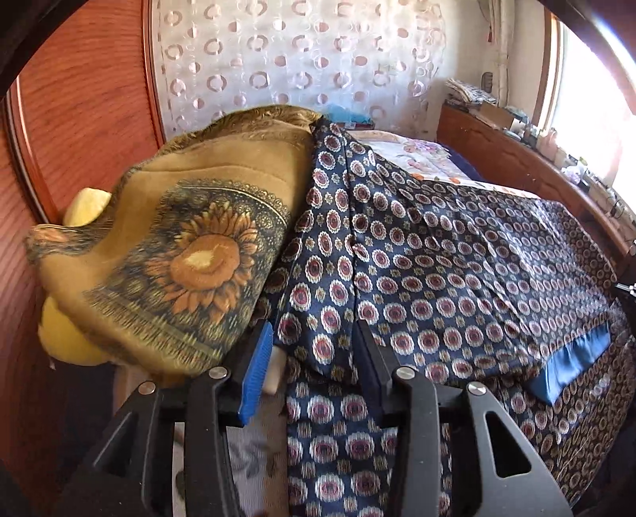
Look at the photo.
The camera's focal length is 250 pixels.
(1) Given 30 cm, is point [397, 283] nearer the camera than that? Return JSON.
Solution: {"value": true}
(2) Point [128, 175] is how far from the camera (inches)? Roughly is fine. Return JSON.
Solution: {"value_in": 6}
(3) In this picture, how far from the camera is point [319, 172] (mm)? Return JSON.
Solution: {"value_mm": 178}
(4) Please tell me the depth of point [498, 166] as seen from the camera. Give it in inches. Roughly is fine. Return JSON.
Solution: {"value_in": 53}
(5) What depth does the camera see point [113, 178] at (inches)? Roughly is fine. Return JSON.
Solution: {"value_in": 23}
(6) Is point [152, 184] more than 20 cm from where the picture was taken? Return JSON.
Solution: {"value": false}
